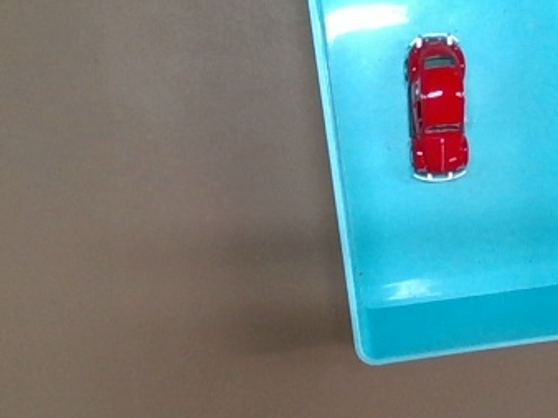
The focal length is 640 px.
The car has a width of 4 cm.
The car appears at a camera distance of 50 cm.
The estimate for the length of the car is 12 cm.
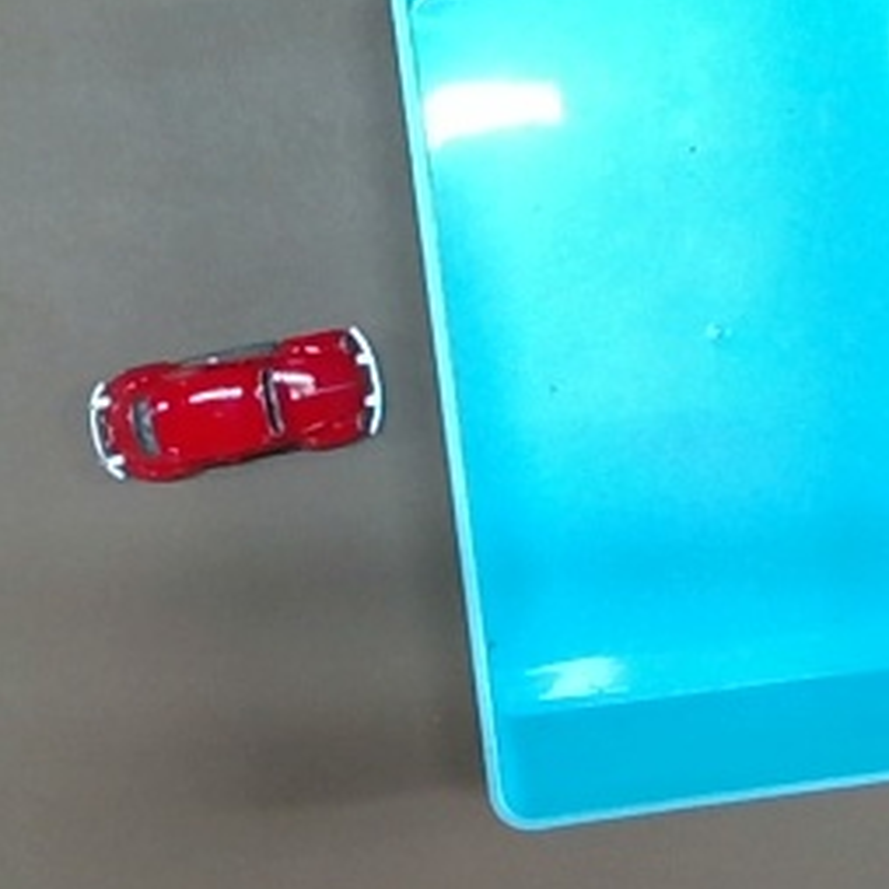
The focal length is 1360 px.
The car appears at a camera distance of 52 cm.
